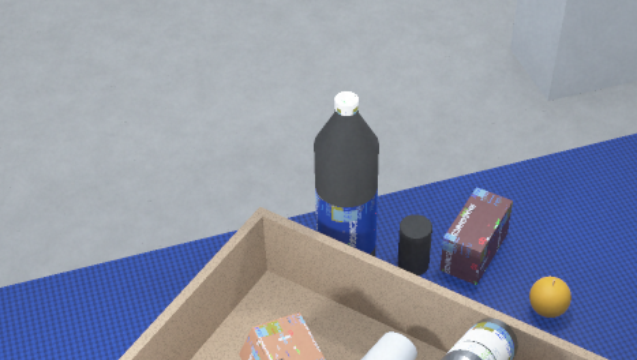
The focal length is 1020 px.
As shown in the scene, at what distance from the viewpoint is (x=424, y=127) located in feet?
9.497

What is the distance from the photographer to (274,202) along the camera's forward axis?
8.827 feet

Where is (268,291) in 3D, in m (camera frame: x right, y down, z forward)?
(-0.074, 0.163, 1.500)

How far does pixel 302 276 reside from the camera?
58.57 inches

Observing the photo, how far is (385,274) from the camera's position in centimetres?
137.6

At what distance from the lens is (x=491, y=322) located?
1.294 metres

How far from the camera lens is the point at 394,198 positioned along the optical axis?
1.636 metres

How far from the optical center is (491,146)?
283.4 centimetres

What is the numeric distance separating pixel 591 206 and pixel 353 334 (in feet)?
1.521

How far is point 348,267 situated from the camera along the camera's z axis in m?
1.413

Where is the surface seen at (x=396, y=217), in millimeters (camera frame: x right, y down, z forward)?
(122, 59, 1606)
